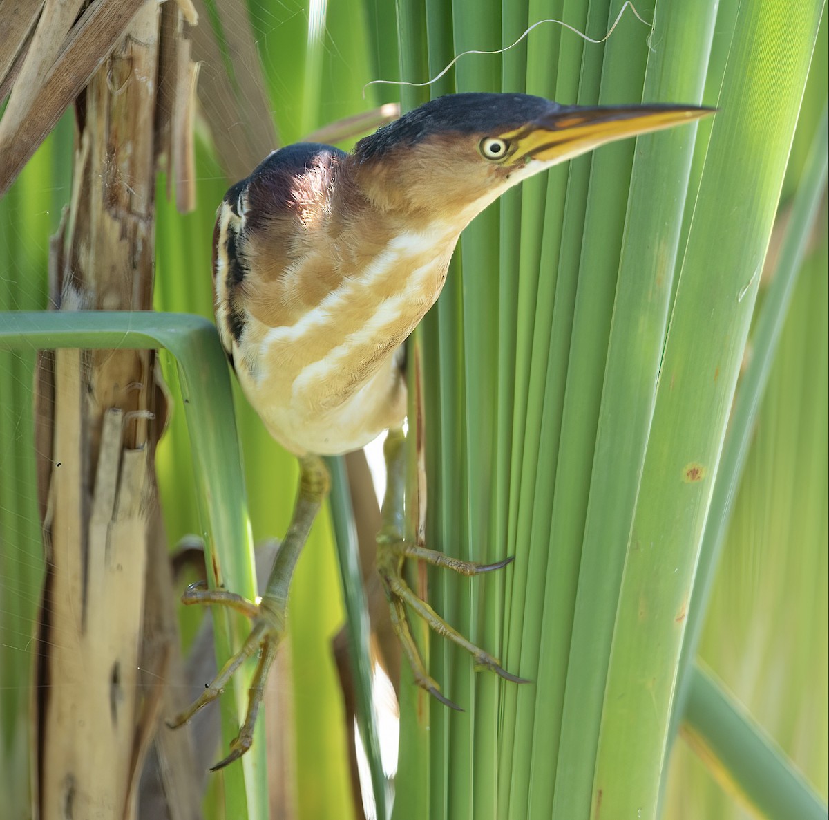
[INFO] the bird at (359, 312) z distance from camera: 12.2 inches
